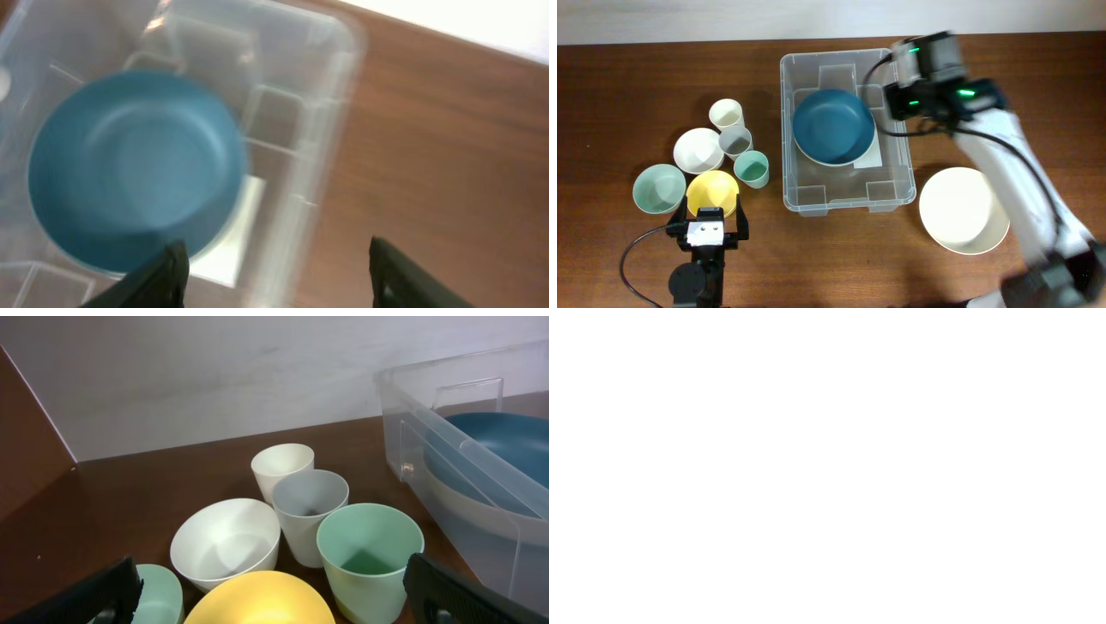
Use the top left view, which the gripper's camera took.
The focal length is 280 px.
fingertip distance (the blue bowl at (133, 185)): 10.2 in
